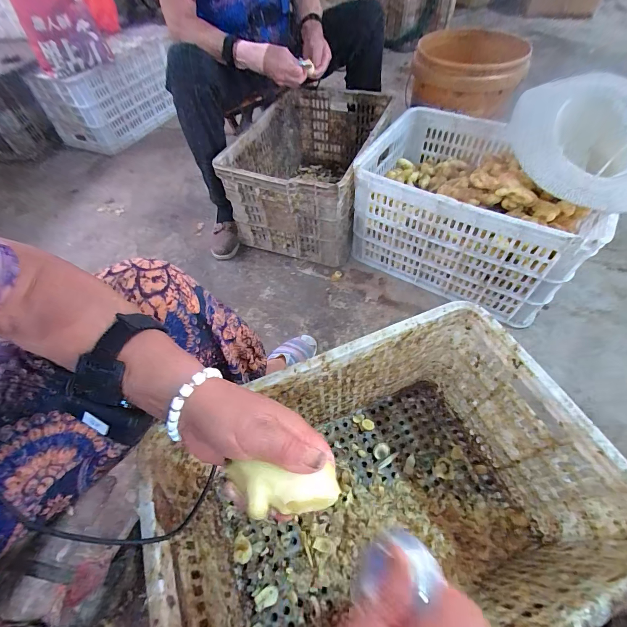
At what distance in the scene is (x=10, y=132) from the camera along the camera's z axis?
1.270m

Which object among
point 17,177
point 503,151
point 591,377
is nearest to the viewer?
point 591,377

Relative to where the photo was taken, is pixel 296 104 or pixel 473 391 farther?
pixel 296 104

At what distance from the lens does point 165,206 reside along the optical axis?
113.3 cm

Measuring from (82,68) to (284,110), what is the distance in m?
0.794

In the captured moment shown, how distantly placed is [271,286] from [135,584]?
67.3cm

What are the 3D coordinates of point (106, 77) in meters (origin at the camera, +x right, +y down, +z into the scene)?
(-0.792, -0.907, 1.246)

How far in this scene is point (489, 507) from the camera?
1.894ft

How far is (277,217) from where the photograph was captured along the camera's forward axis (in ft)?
2.834

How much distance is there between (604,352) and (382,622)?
2.868ft

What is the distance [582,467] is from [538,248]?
410 mm

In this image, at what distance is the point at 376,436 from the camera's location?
0.661 m

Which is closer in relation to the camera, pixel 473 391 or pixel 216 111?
pixel 473 391

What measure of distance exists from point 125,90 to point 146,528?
1628mm

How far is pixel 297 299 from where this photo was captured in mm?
882

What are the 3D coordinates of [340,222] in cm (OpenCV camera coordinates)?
(6.8, -22.8, 81.0)

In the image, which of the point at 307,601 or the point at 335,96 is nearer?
the point at 307,601

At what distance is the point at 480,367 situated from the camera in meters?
0.539

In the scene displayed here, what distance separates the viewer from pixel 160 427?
41.9 centimetres

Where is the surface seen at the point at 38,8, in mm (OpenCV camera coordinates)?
(-875, -970, 1034)

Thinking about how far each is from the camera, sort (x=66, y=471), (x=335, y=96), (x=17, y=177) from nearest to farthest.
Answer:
1. (x=66, y=471)
2. (x=335, y=96)
3. (x=17, y=177)

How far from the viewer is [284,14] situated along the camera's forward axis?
0.844 meters

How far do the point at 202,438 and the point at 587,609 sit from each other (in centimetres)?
39.0
